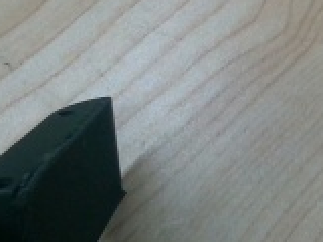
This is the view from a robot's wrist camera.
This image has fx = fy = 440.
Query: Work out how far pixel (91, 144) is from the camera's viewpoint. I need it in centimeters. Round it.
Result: 8 centimeters
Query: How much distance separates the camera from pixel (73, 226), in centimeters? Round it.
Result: 8 centimeters
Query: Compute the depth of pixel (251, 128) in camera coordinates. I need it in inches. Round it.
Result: 4 inches
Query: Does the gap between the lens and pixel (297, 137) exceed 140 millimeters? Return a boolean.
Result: False
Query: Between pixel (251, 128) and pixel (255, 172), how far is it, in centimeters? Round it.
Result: 1 centimeter
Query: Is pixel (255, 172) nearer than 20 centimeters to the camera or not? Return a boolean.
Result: True
